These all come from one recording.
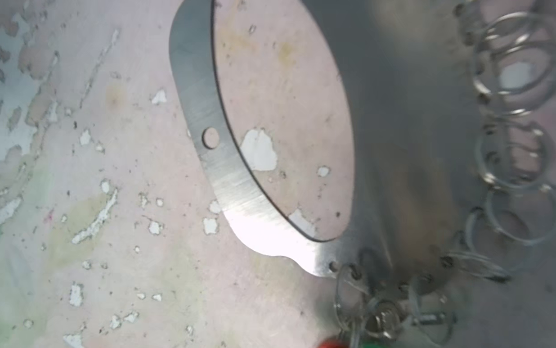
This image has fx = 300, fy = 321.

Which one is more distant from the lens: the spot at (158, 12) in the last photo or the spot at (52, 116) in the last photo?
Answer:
The spot at (52, 116) in the last photo.
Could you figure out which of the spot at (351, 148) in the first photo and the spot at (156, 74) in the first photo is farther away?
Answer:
The spot at (156, 74) in the first photo.
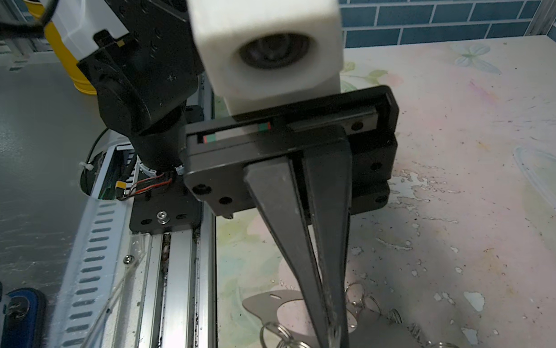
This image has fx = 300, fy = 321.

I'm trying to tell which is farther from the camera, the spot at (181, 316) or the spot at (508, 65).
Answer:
The spot at (508, 65).
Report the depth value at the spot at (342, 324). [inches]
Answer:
~4 in.
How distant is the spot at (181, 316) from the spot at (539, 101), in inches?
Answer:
~24 in.
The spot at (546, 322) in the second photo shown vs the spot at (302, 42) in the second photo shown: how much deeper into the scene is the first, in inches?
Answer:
~7 in.
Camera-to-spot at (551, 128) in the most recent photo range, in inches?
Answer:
~17 in.
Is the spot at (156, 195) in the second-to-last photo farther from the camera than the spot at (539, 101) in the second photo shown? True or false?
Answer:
False.
